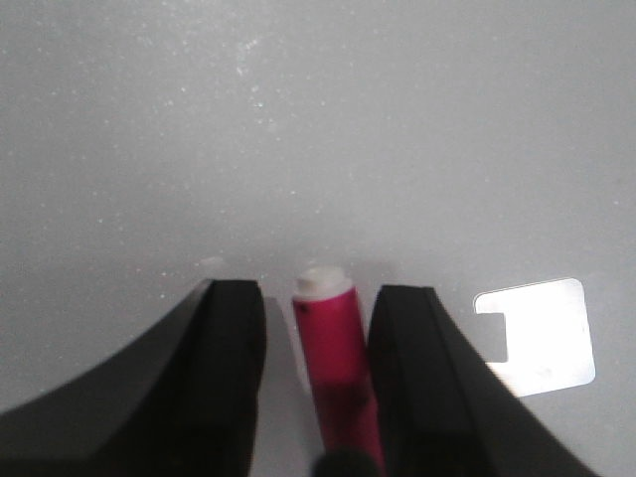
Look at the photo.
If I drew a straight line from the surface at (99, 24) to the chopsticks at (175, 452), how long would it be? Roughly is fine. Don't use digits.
No chopsticks in this image
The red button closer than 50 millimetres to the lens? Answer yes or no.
Not in frame
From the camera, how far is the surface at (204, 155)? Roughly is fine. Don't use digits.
One hundred thirty-three millimetres
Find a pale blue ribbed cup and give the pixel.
Can't see any pale blue ribbed cup
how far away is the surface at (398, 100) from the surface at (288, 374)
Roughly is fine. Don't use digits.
Eighty-three millimetres
